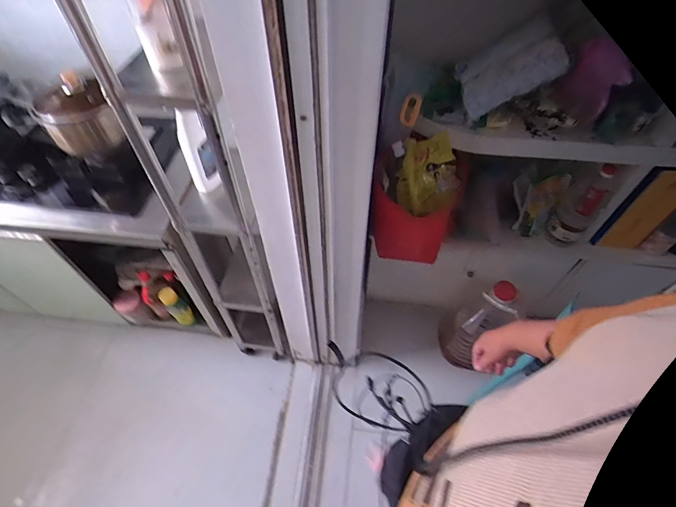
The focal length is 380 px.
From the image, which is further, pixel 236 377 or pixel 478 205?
pixel 236 377

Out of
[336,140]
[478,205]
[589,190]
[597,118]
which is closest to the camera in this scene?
[336,140]

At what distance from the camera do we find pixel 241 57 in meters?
0.536

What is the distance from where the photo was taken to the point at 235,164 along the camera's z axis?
0.715 metres

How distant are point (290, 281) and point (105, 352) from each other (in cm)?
98.3

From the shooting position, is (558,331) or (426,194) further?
(426,194)

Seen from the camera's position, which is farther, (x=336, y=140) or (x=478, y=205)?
(x=478, y=205)

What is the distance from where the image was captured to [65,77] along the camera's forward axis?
0.925m

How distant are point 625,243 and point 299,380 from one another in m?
1.179

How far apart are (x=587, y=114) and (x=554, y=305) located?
2.354 feet

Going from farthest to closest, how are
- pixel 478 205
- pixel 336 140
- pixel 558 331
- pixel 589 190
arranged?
pixel 478 205
pixel 589 190
pixel 336 140
pixel 558 331

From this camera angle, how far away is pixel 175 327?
1.502 m

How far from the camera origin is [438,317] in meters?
1.568

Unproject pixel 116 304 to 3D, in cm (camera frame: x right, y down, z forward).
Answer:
(-80.2, 18.5, 136.6)

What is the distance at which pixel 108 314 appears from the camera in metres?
1.397

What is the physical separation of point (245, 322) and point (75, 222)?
620 millimetres

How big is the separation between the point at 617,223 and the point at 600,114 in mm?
396

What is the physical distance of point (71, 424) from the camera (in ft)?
4.500

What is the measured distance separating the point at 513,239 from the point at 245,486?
4.026 feet

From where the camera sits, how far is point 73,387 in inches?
56.11

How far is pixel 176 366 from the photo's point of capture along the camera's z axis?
151.8 cm

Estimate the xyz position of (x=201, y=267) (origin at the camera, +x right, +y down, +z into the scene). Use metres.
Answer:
(-0.380, 0.039, 1.047)

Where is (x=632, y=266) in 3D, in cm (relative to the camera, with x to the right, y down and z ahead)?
(92.9, 4.1, 118.7)
